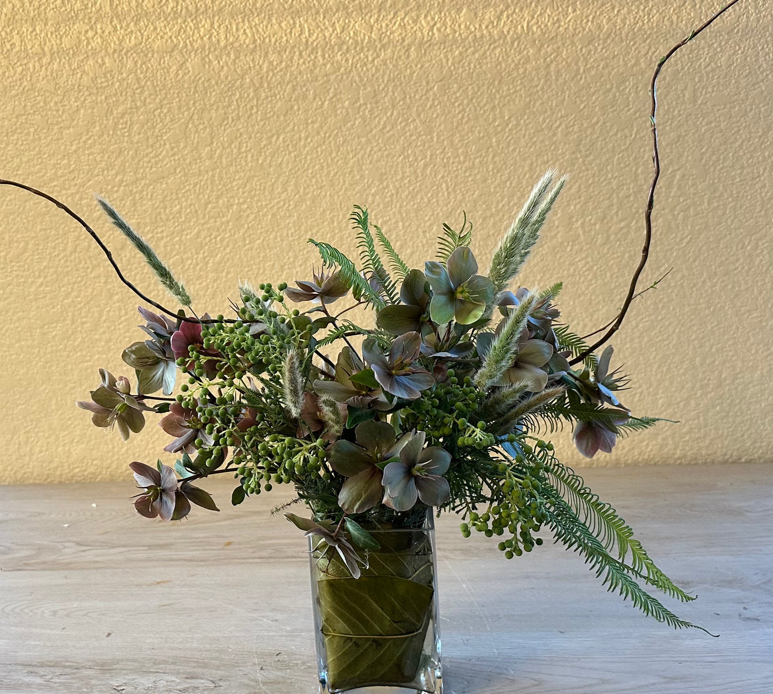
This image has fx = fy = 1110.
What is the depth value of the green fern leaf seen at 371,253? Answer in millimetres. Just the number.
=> 939
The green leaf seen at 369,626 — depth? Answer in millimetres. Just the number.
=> 928
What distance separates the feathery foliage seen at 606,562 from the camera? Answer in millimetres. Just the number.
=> 890
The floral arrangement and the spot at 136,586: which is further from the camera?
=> spot at 136,586
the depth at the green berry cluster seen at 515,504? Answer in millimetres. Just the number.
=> 835
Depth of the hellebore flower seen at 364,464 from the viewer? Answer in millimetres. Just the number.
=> 862
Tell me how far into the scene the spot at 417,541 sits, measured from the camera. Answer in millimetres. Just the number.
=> 929
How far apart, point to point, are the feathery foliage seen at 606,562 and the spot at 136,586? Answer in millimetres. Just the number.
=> 603
